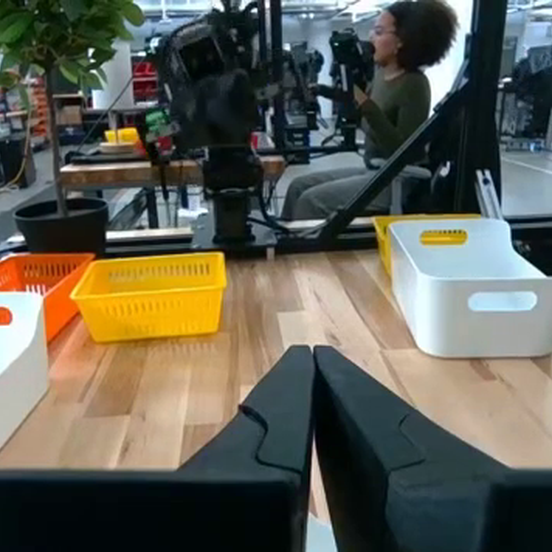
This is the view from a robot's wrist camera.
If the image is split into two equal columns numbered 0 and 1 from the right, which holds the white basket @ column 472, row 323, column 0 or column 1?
column 0
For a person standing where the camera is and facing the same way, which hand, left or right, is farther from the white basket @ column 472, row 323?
left
